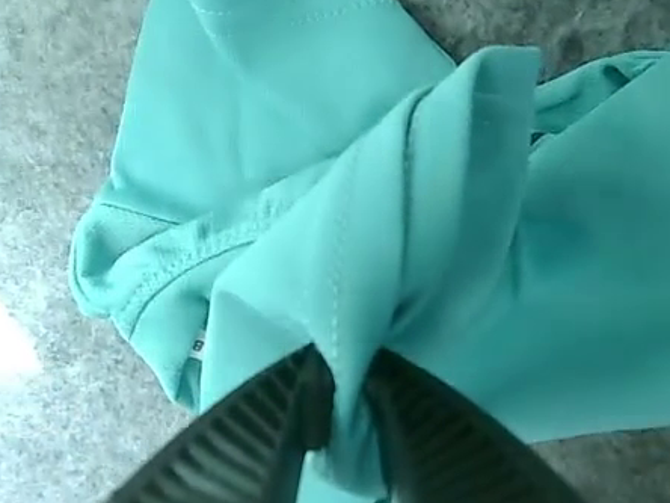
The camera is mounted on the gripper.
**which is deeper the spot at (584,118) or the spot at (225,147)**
The spot at (225,147)

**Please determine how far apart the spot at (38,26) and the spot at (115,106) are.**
3.6 cm

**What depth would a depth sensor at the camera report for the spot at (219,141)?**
20.1 cm

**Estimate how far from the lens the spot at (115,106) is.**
22.3 cm

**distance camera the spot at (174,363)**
20.4 cm

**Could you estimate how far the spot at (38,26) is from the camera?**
22.6 cm

